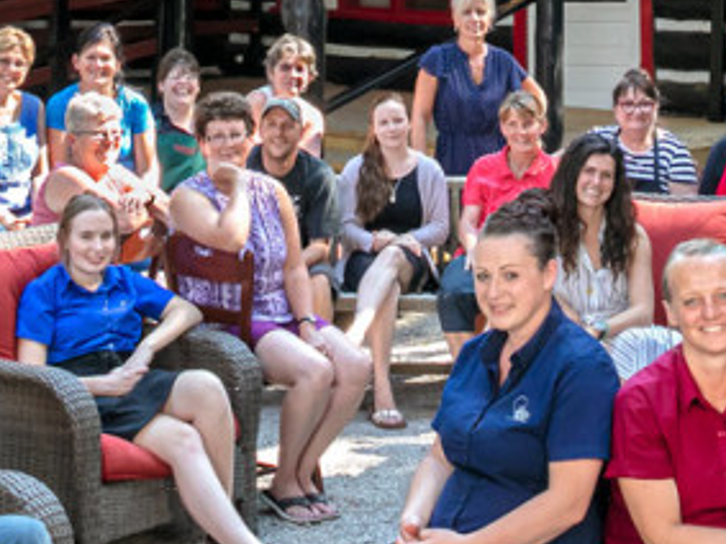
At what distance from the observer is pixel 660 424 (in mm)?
4636

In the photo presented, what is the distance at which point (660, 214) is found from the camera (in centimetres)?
771

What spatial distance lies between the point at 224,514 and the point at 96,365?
680 millimetres

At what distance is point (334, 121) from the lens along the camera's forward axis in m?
14.2

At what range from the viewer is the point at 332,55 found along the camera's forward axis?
16145 mm

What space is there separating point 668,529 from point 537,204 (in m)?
1.19

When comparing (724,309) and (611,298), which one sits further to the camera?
(611,298)

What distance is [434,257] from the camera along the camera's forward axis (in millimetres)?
8982

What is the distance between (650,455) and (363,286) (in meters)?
4.05

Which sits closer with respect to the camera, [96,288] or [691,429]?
[691,429]

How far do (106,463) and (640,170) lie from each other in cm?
281

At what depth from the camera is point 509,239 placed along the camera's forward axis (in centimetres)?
477

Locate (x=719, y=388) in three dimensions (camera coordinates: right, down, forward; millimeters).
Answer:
(812, 267, 4648)

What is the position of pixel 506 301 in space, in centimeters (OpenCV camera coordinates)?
(33, 7, 472)

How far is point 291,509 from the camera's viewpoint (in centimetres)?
728

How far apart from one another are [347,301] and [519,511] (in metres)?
4.03

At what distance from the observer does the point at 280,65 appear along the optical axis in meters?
9.07

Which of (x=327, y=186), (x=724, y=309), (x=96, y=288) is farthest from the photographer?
(x=327, y=186)

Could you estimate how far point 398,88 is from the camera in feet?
49.4

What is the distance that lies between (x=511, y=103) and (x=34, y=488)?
335cm

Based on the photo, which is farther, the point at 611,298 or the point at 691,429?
the point at 611,298

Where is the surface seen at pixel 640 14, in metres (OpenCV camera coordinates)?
(1.87, -1.75, 13.85)

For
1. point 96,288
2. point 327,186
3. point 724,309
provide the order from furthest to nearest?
1. point 327,186
2. point 96,288
3. point 724,309
